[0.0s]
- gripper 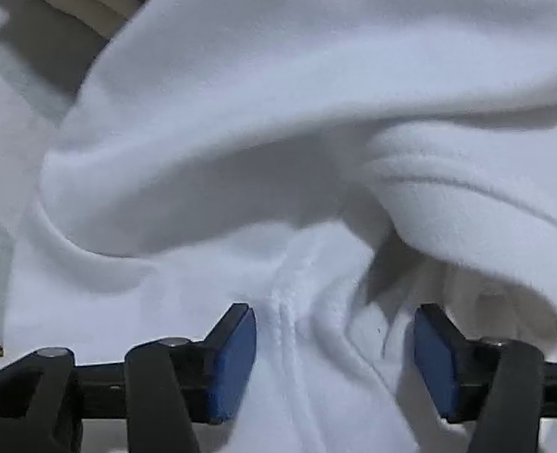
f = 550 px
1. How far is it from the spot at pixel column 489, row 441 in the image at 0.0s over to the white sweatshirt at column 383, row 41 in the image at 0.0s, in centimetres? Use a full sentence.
The Euclidean distance from the spot at pixel column 489, row 441 in the image at 0.0s to the white sweatshirt at column 383, row 41 in the image at 0.0s measures 12.1 centimeters.
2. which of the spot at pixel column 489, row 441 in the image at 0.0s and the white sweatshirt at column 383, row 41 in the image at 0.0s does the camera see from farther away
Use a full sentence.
Comparing how far the spot at pixel column 489, row 441 in the image at 0.0s and the white sweatshirt at column 383, row 41 in the image at 0.0s are from the camera, the farther is the white sweatshirt at column 383, row 41 in the image at 0.0s.
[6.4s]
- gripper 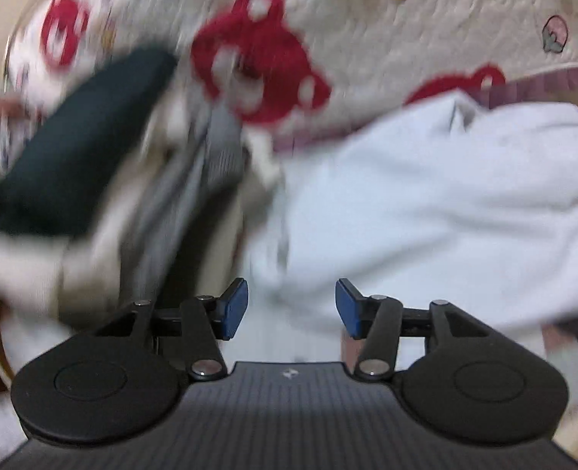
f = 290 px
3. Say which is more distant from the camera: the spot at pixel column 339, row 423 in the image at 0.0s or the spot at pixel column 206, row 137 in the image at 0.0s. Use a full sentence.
Of the spot at pixel column 339, row 423 in the image at 0.0s and the spot at pixel column 206, row 137 in the image at 0.0s, the more distant from the viewpoint is the spot at pixel column 206, row 137 in the image at 0.0s.
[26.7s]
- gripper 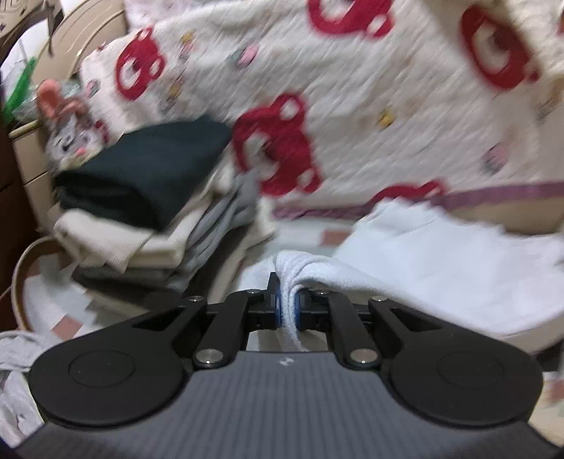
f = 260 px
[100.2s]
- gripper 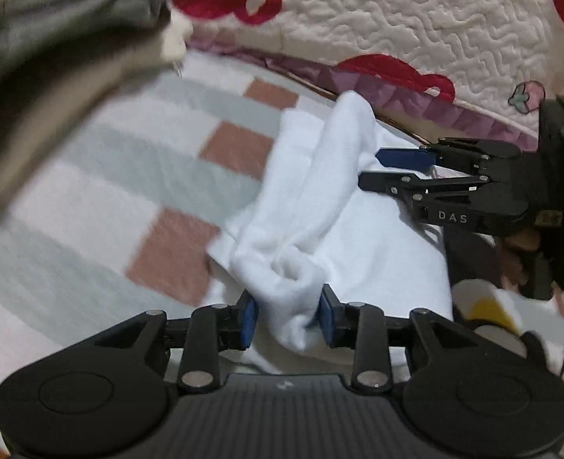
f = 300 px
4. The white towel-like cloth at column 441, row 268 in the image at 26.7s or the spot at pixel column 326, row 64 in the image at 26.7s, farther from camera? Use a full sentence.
Of the white towel-like cloth at column 441, row 268 in the image at 26.7s and the spot at pixel column 326, row 64 in the image at 26.7s, the camera is farther from the spot at pixel column 326, row 64 in the image at 26.7s.
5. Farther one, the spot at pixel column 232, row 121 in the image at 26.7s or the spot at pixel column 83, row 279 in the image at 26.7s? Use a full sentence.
Looking at the spot at pixel column 232, row 121 in the image at 26.7s and the spot at pixel column 83, row 279 in the image at 26.7s, the one further back is the spot at pixel column 232, row 121 in the image at 26.7s.
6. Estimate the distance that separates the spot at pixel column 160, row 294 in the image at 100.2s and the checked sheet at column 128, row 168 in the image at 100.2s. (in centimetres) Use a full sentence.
The straight-line distance between the spot at pixel column 160, row 294 in the image at 100.2s and the checked sheet at column 128, row 168 in the image at 100.2s is 11.6 centimeters.
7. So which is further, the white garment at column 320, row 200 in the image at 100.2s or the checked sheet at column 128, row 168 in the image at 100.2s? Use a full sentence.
Comparing the checked sheet at column 128, row 168 in the image at 100.2s and the white garment at column 320, row 200 in the image at 100.2s, the more distant object is the checked sheet.
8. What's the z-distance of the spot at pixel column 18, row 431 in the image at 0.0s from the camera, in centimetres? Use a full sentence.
The camera depth at the spot at pixel column 18, row 431 in the image at 0.0s is 6.9 centimeters.
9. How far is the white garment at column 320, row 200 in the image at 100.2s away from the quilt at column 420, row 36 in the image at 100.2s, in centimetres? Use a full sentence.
The 3D distance between the white garment at column 320, row 200 in the image at 100.2s and the quilt at column 420, row 36 in the image at 100.2s comes to 35.1 centimeters.
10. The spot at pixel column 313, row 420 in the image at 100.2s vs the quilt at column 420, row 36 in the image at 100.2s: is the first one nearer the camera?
yes
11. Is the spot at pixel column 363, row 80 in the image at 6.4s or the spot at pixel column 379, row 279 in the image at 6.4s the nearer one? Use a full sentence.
Of the two, the spot at pixel column 363, row 80 in the image at 6.4s and the spot at pixel column 379, row 279 in the image at 6.4s, the one nearest the camera is the spot at pixel column 379, row 279 in the image at 6.4s.
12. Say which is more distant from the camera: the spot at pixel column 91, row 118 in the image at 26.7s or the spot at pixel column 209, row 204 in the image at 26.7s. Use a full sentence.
Checking the spot at pixel column 91, row 118 in the image at 26.7s against the spot at pixel column 209, row 204 in the image at 26.7s, the farther from the camera turns out to be the spot at pixel column 91, row 118 in the image at 26.7s.
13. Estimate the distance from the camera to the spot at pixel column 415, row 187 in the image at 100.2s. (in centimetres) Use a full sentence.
Judging by eye, the spot at pixel column 415, row 187 in the image at 100.2s is 19.5 centimeters from the camera.
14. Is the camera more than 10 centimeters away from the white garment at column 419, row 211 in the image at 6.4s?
yes
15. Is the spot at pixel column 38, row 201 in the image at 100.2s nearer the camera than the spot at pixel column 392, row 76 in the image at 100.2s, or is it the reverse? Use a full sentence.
When the spot at pixel column 38, row 201 in the image at 100.2s and the spot at pixel column 392, row 76 in the image at 100.2s are compared by distance to the camera, the closer is the spot at pixel column 38, row 201 in the image at 100.2s.
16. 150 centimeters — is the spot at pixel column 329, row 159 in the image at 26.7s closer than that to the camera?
yes
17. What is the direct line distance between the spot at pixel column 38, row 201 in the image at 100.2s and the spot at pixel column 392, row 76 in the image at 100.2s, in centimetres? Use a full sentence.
The segment joining the spot at pixel column 38, row 201 in the image at 100.2s and the spot at pixel column 392, row 76 in the image at 100.2s has a length of 47.2 centimeters.
